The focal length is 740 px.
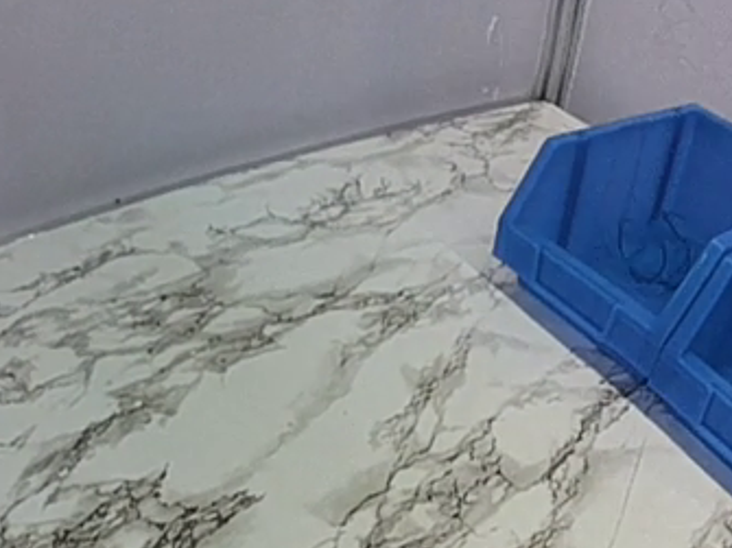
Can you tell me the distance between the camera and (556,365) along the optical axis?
1.591ft

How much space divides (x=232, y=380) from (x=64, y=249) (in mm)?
203

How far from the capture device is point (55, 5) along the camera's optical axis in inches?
19.95

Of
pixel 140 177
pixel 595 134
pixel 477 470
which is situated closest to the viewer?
pixel 477 470

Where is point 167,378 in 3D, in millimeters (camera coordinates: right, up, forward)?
(-124, -65, 446)

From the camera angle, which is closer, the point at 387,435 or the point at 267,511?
the point at 267,511

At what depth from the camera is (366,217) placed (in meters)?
0.612

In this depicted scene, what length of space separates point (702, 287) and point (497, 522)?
185mm

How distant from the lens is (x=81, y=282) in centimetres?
51.8

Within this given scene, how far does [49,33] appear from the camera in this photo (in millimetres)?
516

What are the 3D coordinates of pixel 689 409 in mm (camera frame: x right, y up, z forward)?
(200, -78, 420)

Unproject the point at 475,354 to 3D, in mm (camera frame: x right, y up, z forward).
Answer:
(73, -53, 486)

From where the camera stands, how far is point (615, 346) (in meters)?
0.462

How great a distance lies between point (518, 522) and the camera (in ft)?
1.247

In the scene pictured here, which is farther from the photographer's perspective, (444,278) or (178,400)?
(444,278)

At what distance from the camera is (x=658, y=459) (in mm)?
424

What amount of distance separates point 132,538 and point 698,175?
0.537 metres

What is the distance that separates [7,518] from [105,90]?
1.182ft

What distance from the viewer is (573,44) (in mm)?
854

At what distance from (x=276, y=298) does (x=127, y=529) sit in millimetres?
208

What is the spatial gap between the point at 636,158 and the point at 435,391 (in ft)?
0.884

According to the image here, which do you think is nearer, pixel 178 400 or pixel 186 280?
pixel 178 400

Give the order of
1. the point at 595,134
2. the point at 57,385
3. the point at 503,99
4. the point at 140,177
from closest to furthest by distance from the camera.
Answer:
the point at 57,385
the point at 595,134
the point at 140,177
the point at 503,99
